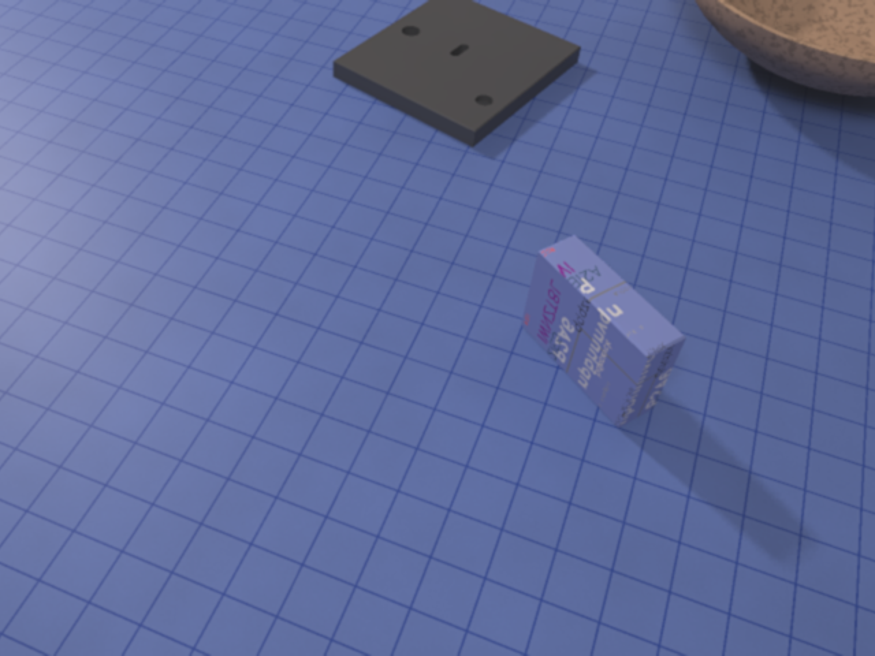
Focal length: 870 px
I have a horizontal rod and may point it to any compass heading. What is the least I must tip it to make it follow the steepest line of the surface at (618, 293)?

Approx. 0°.

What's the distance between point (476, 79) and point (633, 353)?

Approx. 7 inches.

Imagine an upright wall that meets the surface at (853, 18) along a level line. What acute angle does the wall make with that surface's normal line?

Approx. 28°.

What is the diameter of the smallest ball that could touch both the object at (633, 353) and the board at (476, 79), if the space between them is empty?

Approx. 4 inches.

